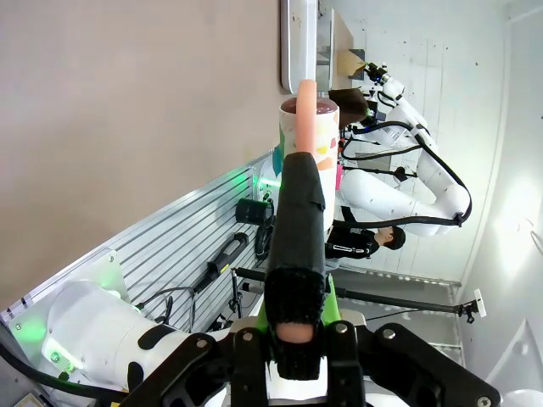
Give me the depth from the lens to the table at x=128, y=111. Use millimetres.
About 304 mm.
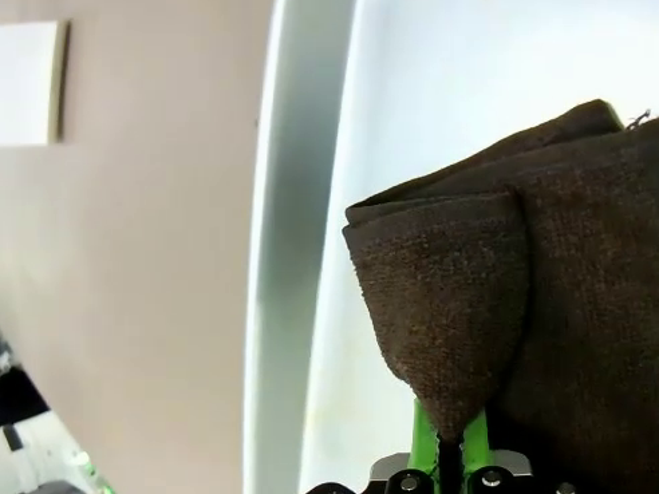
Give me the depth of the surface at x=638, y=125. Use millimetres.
About 105 mm.
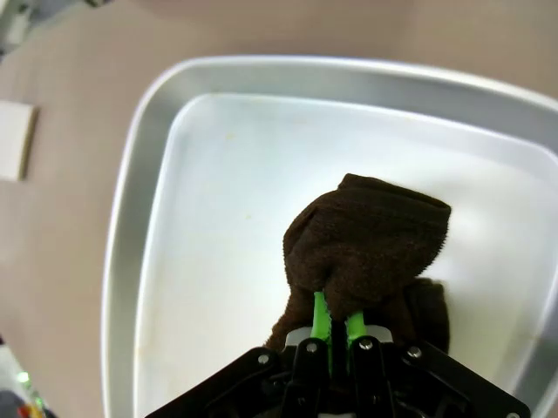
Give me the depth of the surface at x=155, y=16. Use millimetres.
About 240 mm.
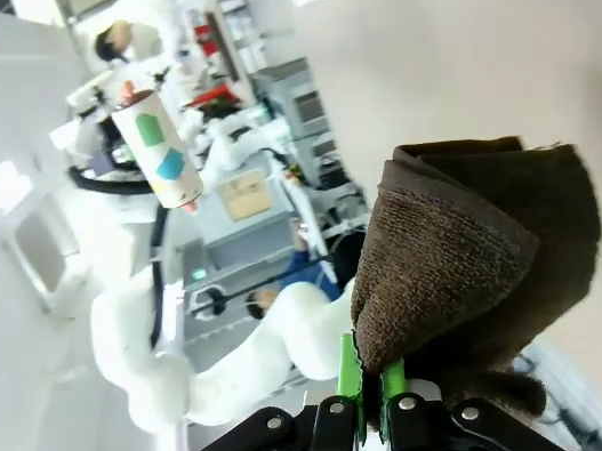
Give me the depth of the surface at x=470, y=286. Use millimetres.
About 114 mm.
